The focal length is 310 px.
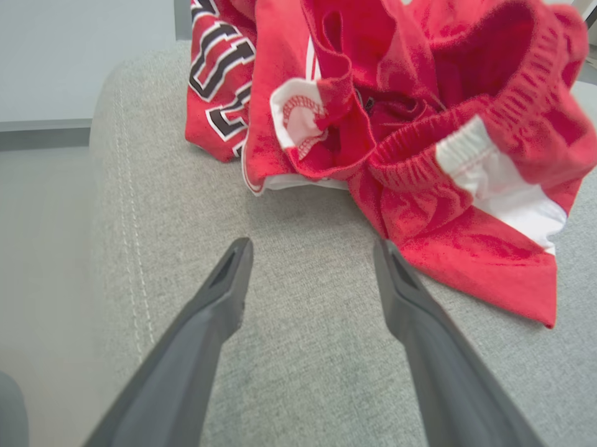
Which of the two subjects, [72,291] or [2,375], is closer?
[2,375]

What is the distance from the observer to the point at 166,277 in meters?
0.162

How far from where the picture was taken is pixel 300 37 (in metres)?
0.131

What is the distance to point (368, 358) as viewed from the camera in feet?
0.449

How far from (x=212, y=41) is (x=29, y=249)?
1.680ft

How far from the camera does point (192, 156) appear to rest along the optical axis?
0.679ft

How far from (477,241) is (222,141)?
0.158m

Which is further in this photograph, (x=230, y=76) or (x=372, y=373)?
(x=230, y=76)

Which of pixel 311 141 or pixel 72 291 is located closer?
pixel 311 141

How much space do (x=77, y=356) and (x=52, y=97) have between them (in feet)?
1.485

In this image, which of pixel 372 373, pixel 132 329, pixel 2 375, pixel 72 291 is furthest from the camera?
pixel 72 291

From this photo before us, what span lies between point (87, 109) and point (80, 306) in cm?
37.5

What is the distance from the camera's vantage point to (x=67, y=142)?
635 millimetres

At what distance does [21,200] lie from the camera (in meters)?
0.529

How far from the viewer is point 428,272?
0.530 ft

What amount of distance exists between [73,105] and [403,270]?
694mm

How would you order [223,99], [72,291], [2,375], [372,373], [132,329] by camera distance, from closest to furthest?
1. [372,373]
2. [132,329]
3. [223,99]
4. [2,375]
5. [72,291]

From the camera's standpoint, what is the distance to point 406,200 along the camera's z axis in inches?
5.79

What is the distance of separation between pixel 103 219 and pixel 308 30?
175 mm

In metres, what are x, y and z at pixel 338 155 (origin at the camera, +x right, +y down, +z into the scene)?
(0.019, -0.033, 0.148)

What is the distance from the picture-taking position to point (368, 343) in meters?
0.140

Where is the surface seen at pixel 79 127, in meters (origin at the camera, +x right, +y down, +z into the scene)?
(-0.471, -0.207, 0.645)

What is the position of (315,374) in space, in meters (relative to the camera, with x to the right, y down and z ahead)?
(0.007, 0.066, 0.132)
